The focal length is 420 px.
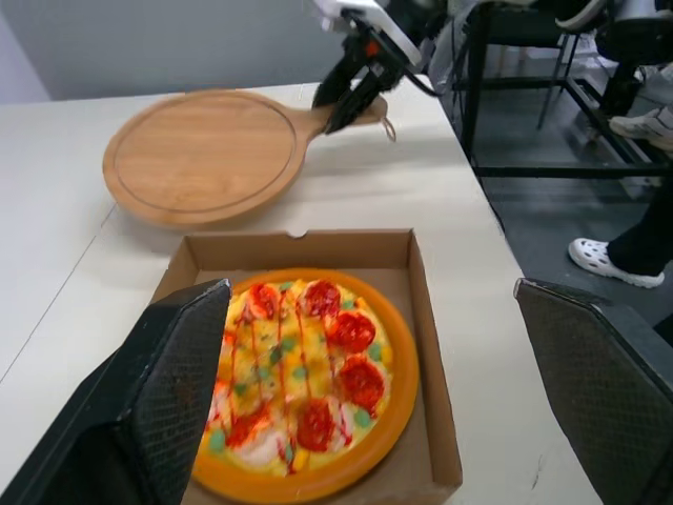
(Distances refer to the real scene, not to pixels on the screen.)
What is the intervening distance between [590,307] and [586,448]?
0.03 m

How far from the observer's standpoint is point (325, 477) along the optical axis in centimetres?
21.5

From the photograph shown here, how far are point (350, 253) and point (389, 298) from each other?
48 mm

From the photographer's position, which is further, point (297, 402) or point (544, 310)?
point (297, 402)

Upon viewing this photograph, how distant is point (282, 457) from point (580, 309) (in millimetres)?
193

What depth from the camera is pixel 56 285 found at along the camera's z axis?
0.35 meters

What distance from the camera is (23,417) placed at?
26.6 cm

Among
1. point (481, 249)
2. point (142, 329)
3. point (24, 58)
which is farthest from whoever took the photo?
point (24, 58)

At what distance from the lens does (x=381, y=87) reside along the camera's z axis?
37.4 cm

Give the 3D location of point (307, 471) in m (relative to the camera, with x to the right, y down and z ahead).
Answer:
(-0.016, 0.115, 0.217)

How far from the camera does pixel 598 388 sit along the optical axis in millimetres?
70

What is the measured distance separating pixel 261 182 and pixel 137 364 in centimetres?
32.9

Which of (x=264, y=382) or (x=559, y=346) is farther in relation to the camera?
(x=264, y=382)

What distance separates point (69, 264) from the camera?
0.37m

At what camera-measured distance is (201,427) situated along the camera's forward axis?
0.08m

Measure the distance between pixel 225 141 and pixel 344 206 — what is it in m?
0.14

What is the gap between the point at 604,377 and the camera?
6.9 cm

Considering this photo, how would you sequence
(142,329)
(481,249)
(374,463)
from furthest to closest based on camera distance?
(481,249) → (374,463) → (142,329)

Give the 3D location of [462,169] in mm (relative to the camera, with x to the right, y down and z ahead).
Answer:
(133, -89, 443)

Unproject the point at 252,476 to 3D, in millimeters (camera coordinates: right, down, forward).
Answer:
(-45, 118, 217)

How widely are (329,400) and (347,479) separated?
1.75 inches

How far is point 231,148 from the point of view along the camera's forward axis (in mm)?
412

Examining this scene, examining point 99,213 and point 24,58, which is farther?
point 24,58
